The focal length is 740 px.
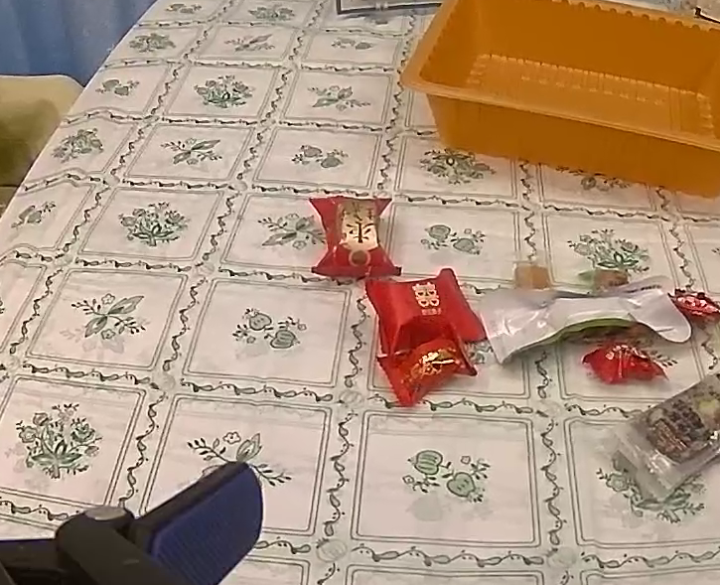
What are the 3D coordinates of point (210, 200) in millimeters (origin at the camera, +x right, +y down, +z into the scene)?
(-105, -63, 504)

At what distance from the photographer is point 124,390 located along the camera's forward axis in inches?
15.14

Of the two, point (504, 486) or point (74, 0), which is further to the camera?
point (74, 0)

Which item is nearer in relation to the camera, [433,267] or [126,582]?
[126,582]

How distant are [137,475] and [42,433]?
6.4 centimetres

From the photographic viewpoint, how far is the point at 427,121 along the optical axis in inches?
22.66

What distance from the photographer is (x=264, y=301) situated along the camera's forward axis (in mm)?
431

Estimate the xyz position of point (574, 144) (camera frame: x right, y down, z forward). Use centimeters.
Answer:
(14.7, -10.4, 49.5)

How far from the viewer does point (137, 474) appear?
347 millimetres

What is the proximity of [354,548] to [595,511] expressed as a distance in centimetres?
11.3

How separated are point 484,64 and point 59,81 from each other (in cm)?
71.4

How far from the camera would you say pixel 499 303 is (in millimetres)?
413

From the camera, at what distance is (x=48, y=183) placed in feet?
1.736

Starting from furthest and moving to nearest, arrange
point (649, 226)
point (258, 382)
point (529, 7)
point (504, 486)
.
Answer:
point (529, 7)
point (649, 226)
point (258, 382)
point (504, 486)

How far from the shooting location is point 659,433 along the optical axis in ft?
1.078

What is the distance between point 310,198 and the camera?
50.1 cm

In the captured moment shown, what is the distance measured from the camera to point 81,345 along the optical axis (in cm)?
40.9

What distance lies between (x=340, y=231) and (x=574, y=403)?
165mm

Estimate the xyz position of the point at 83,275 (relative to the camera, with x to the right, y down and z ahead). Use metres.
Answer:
(-0.177, -0.010, 0.451)

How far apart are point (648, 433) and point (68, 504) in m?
0.283

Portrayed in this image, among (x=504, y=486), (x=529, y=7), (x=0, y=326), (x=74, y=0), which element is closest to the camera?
(x=504, y=486)

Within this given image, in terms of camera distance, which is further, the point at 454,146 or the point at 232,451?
the point at 454,146

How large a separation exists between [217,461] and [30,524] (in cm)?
10.1
